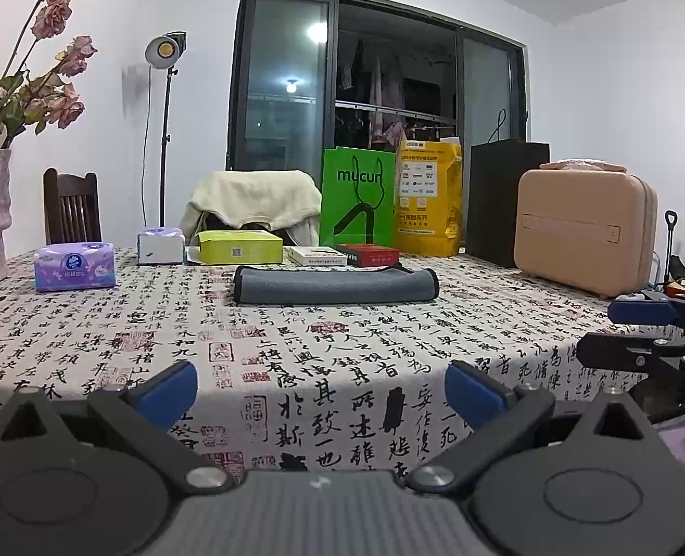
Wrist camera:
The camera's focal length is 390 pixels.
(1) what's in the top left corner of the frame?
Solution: Pink flowers in a vase
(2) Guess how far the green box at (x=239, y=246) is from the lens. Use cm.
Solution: 77.4 cm
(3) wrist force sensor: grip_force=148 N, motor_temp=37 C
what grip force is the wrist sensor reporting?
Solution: The grip force reads 148 N.
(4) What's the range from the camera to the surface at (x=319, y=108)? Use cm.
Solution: 241.3 cm
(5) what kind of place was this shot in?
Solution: A room indoors, by a sliding glass door
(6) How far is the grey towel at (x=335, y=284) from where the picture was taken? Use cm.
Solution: 53.3 cm
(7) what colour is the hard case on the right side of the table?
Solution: It's a light pinkish beige.
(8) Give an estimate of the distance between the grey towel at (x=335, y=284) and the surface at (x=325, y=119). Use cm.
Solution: 216.2 cm
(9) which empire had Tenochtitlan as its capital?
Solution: The Aztec Empire
